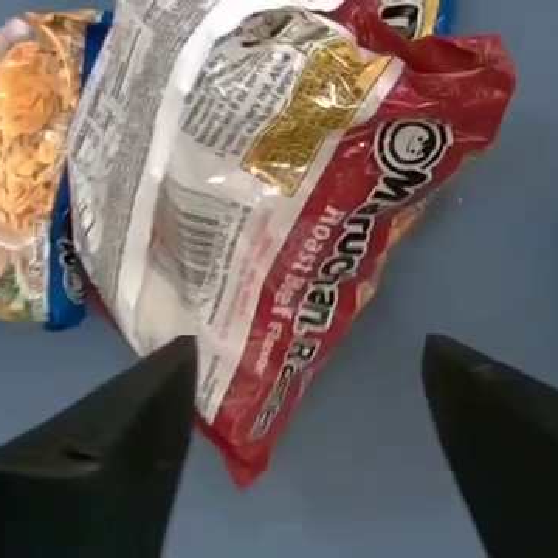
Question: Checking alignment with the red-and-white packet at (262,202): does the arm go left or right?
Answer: Left.

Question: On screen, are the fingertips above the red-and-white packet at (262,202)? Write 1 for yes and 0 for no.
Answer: 0.

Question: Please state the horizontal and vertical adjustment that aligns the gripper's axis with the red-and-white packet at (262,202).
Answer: Left 1.4 centimeters, up 3.0 centimeters.

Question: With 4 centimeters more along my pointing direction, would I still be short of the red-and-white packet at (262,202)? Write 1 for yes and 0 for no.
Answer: 0

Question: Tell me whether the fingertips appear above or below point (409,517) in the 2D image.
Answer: Above.

